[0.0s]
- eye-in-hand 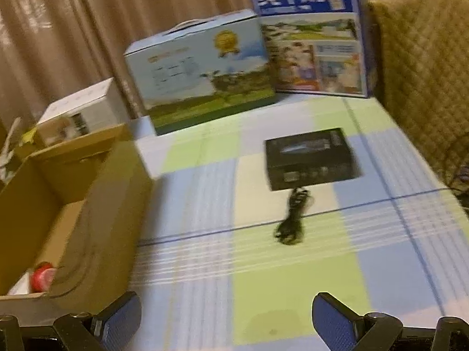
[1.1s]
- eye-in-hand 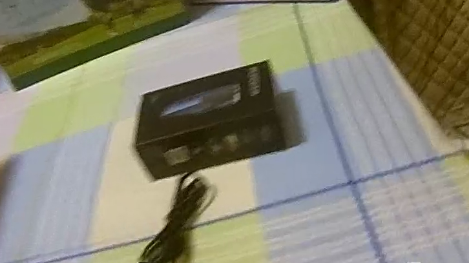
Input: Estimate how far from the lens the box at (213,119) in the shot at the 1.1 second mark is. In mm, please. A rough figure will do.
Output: 390 millimetres.
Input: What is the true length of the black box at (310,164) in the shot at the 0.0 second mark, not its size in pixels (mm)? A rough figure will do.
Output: 125 millimetres.
